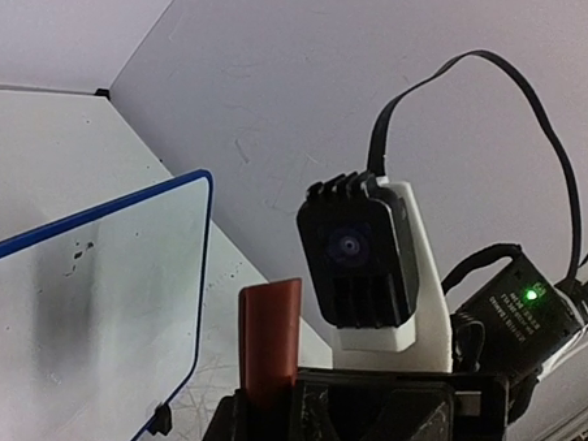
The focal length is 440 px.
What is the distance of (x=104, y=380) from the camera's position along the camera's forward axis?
0.27 meters

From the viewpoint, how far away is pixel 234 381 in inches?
19.52

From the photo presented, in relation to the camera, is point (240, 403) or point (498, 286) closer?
point (240, 403)

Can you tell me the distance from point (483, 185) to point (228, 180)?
0.42 m

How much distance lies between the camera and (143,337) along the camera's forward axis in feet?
1.02

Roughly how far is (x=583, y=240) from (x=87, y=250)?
667 mm

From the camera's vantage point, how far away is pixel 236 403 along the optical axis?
86 mm

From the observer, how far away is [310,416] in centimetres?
8.3

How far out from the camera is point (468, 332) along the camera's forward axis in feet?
0.70

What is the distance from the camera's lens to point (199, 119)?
29.75 inches

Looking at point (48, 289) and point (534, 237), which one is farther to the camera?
point (534, 237)

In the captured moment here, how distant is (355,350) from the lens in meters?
0.17

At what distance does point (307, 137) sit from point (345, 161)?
0.240 ft

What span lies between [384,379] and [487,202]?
0.54m

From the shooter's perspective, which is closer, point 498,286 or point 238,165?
point 498,286

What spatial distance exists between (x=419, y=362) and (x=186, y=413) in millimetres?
326

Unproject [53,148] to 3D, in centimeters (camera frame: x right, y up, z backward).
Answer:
(-33.3, 9.5, -54.7)

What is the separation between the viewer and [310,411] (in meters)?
0.08

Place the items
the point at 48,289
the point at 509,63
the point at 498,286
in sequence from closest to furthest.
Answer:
1. the point at 48,289
2. the point at 498,286
3. the point at 509,63

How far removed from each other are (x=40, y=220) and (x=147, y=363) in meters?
0.24

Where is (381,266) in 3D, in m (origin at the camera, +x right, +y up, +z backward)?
(0.030, -0.016, -0.149)

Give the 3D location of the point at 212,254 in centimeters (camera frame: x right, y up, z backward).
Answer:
(-12.3, -5.2, -66.4)

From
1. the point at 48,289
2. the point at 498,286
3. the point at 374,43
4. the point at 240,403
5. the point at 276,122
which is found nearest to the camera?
the point at 240,403
